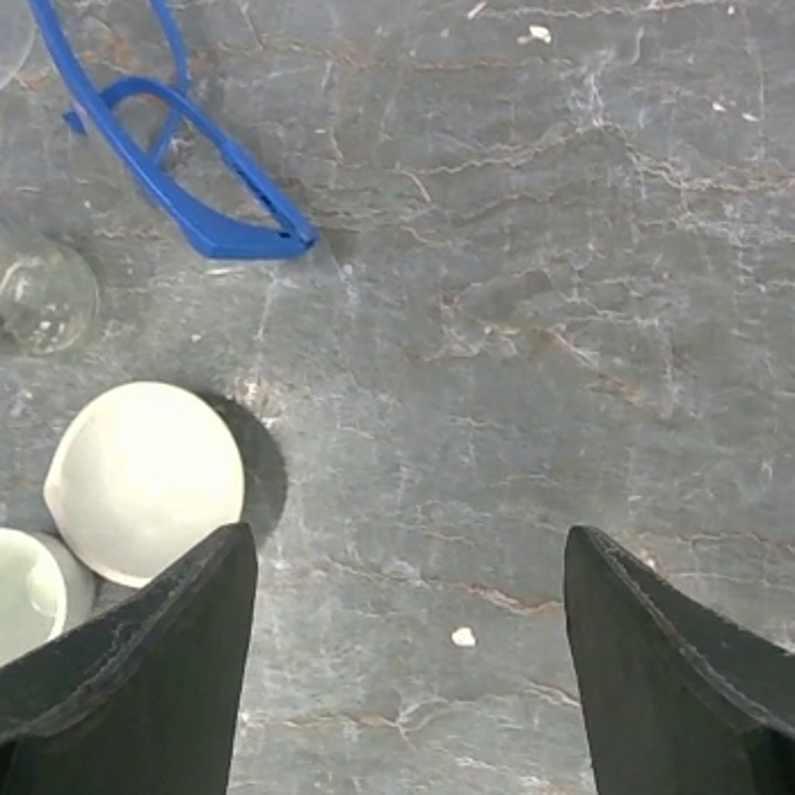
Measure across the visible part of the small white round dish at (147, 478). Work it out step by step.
Actual size: about 6.5 cm
Edge pixels: (60, 534), (221, 421)
Apparent size = sqrt((221 - 60)^2 + (534 - 421)^2) = 197 px
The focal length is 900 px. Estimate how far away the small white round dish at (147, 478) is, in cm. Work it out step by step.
Distance from the camera = focal length * actual size / apparent size = 900 * 6.5 / 197 = 29.7 cm
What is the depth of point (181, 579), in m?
0.116
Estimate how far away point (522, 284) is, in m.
0.297
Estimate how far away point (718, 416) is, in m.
0.288
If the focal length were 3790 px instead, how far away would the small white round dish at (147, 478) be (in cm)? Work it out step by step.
Distance from the camera = focal length * actual size / apparent size = 3790 * 6.5 / 197 = 125.1 cm
